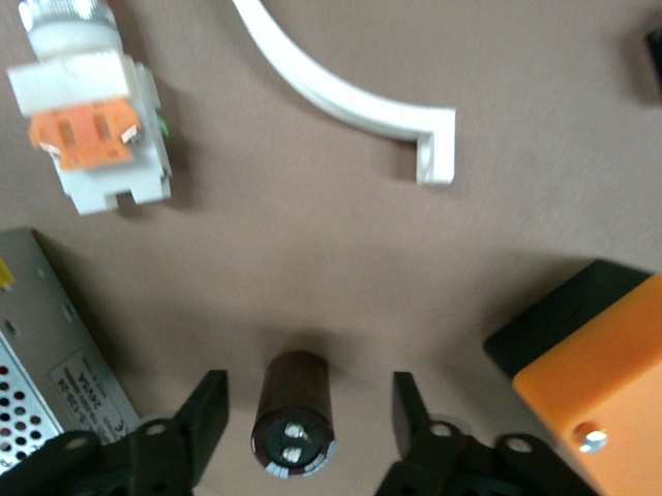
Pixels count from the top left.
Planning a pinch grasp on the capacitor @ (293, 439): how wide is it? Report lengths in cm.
2.6 cm, roughly.

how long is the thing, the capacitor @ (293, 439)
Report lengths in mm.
Looks like 50 mm.

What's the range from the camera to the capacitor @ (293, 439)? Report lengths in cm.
It's roughly 13.4 cm from the lens.

